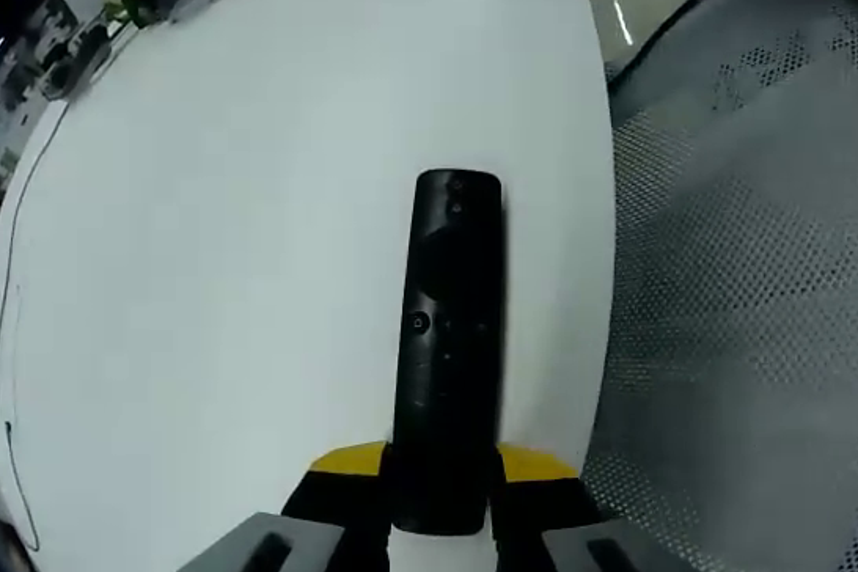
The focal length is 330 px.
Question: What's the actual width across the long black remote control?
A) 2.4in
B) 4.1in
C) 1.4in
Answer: C

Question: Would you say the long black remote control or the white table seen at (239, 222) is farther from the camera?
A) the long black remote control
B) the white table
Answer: B

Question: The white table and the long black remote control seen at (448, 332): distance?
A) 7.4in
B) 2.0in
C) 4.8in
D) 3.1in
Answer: C

